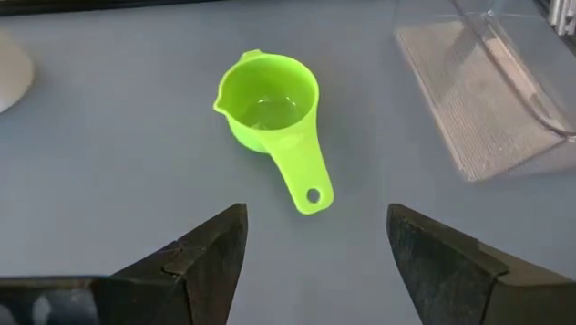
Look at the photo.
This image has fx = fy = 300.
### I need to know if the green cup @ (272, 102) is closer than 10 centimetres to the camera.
Nope.

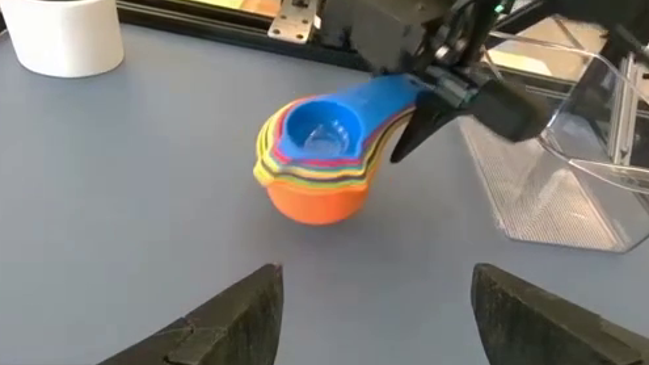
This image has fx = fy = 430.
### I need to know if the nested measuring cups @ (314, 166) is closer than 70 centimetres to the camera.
Yep.

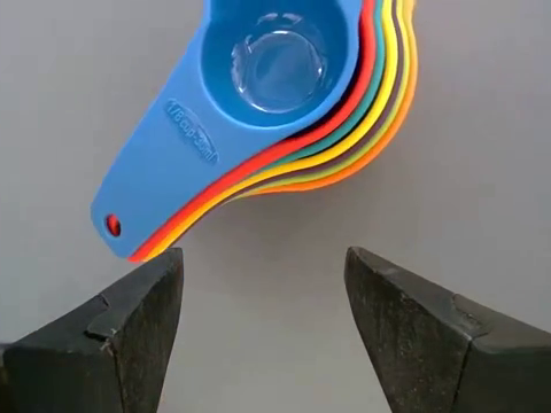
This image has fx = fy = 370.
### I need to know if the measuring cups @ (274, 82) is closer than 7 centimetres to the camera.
Nope.

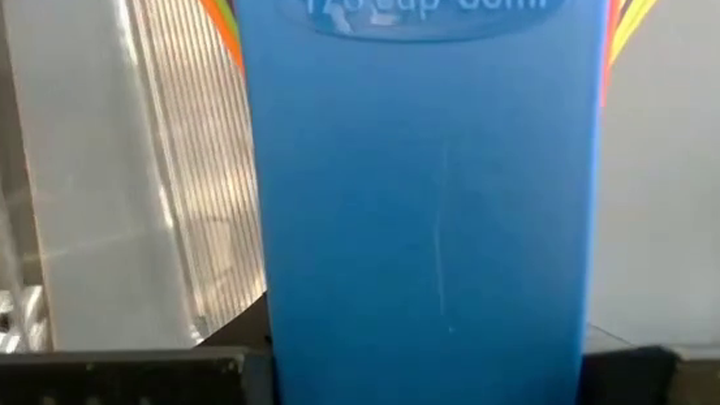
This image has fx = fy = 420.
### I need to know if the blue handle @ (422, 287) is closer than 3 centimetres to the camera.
Nope.

